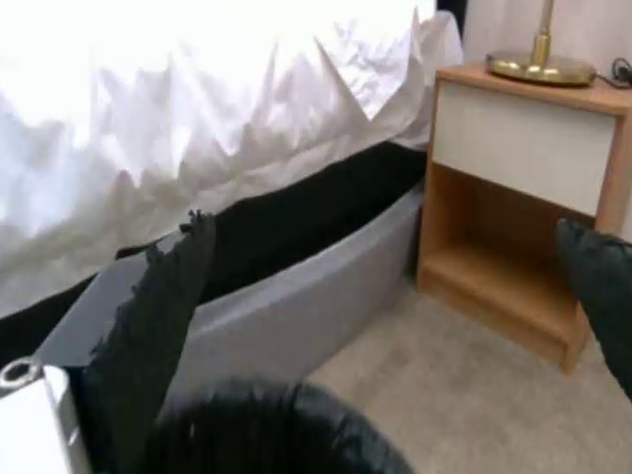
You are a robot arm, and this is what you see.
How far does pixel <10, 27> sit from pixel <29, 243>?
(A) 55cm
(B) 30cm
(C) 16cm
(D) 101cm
C

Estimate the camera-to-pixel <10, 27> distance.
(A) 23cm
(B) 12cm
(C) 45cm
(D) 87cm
C

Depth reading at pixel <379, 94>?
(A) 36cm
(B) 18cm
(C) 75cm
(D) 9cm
C

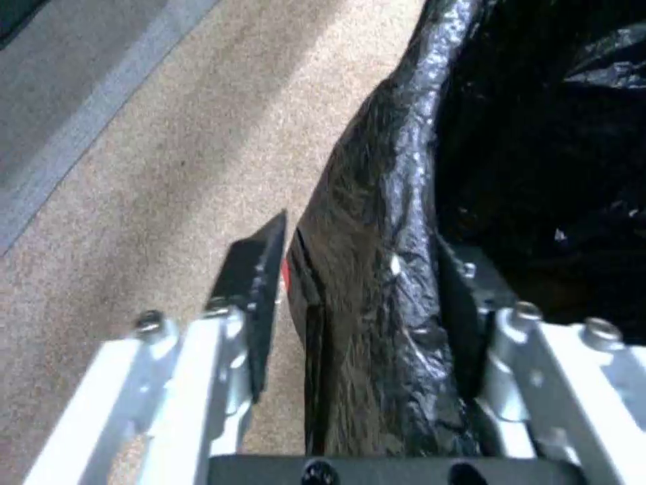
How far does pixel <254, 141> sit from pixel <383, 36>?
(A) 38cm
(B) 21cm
B

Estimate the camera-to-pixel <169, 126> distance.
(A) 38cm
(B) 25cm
A

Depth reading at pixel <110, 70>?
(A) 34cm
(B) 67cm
A

